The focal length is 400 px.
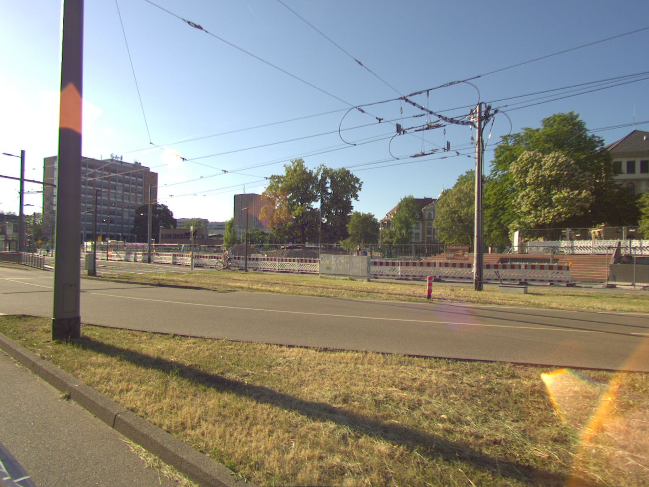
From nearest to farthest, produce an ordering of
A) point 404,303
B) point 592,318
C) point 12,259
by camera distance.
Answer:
point 592,318 < point 404,303 < point 12,259

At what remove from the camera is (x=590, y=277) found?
25.1m

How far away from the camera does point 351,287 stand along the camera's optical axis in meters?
18.7

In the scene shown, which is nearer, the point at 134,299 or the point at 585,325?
the point at 585,325

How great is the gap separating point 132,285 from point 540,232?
154 ft

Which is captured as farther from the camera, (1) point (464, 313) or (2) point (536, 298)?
(2) point (536, 298)

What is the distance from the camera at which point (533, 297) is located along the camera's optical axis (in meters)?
15.3

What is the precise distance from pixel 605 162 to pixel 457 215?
29.3m

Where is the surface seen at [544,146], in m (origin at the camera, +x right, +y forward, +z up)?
(27.05, 51.02, 11.67)

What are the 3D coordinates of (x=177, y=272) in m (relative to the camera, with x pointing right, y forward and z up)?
(-9.63, 26.02, -1.87)

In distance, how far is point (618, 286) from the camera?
20.7m

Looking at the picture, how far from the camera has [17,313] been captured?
7.66 metres

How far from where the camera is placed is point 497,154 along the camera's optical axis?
55871 millimetres

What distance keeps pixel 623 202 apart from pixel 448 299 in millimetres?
42648

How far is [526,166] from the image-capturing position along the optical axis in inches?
1865

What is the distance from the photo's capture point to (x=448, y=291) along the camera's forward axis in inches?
662

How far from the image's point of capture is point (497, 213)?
187 feet

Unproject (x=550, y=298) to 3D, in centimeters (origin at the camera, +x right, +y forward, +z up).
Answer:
(821, 1508, -197)

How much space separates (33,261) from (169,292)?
68.9 feet

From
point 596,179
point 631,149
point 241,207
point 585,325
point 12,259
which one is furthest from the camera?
point 631,149

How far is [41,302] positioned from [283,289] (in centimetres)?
829

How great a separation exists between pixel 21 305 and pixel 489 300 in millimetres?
13786

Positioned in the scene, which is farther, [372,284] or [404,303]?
[372,284]
